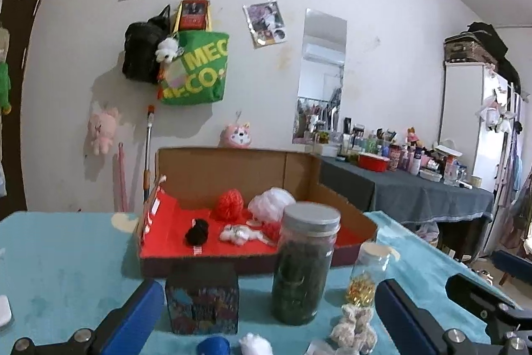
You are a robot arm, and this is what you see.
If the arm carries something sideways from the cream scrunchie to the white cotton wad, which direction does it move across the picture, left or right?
Left.
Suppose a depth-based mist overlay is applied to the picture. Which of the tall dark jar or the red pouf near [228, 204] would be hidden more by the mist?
The red pouf.
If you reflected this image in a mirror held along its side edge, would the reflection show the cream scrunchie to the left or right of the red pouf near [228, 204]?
Left.
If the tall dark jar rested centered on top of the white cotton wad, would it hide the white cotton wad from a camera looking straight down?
Yes.
